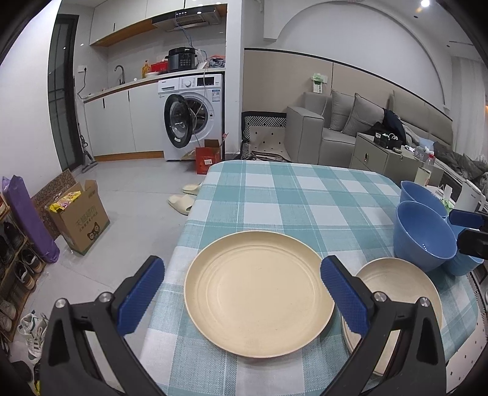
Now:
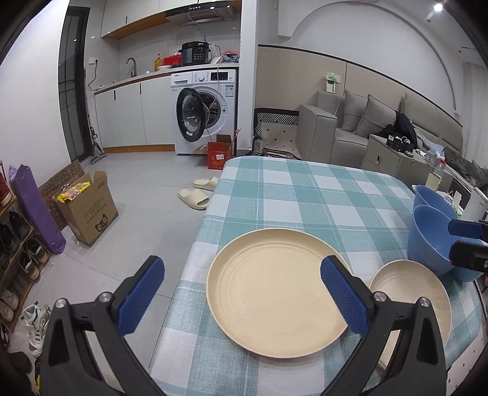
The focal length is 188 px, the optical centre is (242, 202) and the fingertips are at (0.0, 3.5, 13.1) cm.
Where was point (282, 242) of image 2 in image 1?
[261, 244]
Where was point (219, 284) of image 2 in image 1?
[197, 287]
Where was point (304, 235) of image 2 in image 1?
[282, 237]
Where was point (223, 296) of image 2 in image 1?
[201, 298]
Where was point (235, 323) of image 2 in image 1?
[213, 324]
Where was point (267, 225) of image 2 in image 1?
[247, 228]
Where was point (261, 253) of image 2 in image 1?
[239, 256]
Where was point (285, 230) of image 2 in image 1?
[263, 232]
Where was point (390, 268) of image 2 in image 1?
[374, 266]
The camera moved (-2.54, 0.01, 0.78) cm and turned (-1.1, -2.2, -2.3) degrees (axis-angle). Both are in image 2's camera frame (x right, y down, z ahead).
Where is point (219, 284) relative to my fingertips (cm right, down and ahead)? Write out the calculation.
Match in image 1: (197, 287)
Lens distortion: too large to triangulate
Estimated depth ≈ 22.5 cm
Right of the camera ≈ -3.0 cm
Down from the camera ≈ 10.7 cm
From the fingertips = (right, down, depth) − fingertips = (-3.0, 10.7, 22.5) − (0.0, 3.5, 13.1) = (-3.0, 7.2, 9.4) cm
Is that point where the fingertips would close? no
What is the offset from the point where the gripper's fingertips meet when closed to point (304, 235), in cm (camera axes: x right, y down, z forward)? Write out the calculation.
Match in image 1: (282, 237)
Lens distortion: too large to triangulate
Estimated depth ≈ 28.4 cm
Right of the camera ≈ 9.8 cm
Down from the camera ≈ 5.3 cm
From the fingertips = (right, down, depth) − fingertips = (9.8, 5.3, 28.4) − (0.0, 3.5, 13.1) = (9.8, 1.8, 15.3) cm
Is that point where the fingertips would close? no
